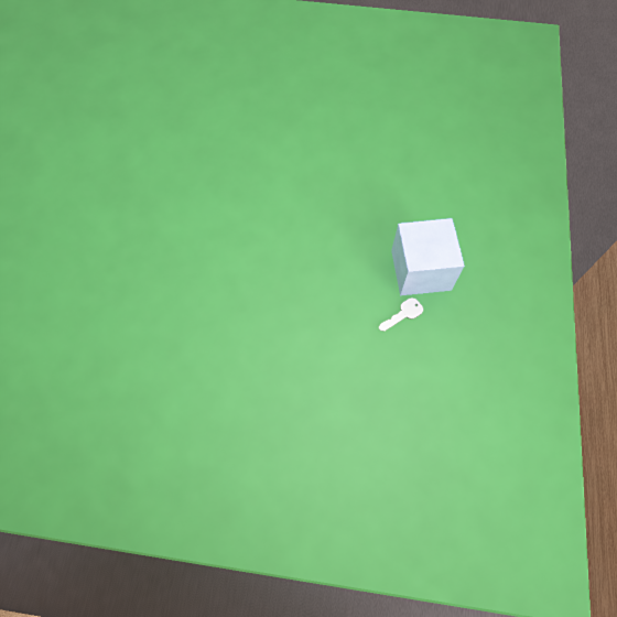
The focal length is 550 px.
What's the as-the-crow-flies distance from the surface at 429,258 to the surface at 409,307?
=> 6.4 centimeters.
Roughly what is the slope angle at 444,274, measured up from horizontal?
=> 90 deg.
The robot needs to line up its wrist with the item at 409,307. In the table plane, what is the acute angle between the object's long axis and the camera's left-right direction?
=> 34 deg.
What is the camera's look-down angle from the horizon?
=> 66 deg.
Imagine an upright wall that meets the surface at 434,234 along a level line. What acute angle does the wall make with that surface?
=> 90 deg.
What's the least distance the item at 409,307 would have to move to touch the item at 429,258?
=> 0.6 centimeters.
